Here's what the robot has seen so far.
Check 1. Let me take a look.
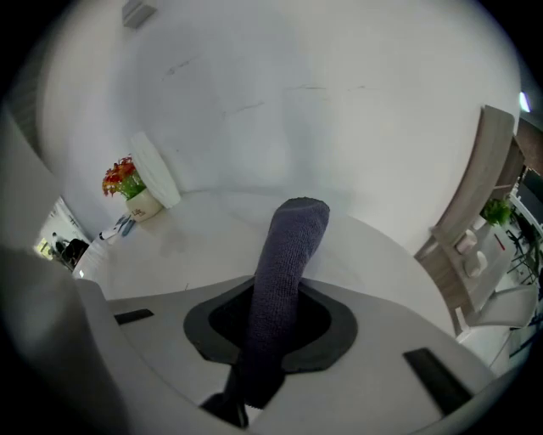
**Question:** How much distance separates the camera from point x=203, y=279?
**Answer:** 144 millimetres, roughly.

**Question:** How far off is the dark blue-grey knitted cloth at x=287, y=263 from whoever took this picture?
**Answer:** Estimated at 87 millimetres.

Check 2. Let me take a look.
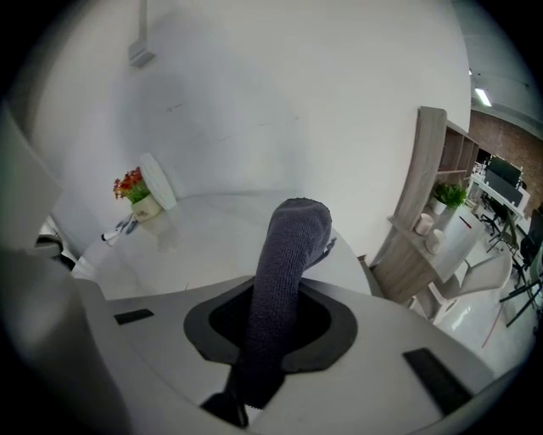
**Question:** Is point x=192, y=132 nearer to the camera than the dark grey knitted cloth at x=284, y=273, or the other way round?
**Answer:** Looks like the dark grey knitted cloth at x=284, y=273.

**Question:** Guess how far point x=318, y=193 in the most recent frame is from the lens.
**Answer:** About 499 millimetres from the camera.

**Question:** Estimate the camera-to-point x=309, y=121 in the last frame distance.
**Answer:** Roughly 343 millimetres.

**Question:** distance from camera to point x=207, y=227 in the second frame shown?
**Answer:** It's about 290 millimetres away.

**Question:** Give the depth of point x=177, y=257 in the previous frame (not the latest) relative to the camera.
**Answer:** Somewhere near 175 millimetres.

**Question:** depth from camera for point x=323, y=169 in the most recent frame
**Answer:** About 441 millimetres from the camera.

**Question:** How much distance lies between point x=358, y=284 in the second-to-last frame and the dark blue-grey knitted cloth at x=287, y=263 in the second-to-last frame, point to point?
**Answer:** My estimate is 90 millimetres.

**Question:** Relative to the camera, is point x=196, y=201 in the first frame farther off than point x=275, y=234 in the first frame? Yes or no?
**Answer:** Yes.

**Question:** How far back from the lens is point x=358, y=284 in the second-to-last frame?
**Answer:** Somewhere near 110 millimetres.

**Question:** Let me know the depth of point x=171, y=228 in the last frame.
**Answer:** 311 millimetres from the camera.

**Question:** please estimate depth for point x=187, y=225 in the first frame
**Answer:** 234 millimetres, roughly.

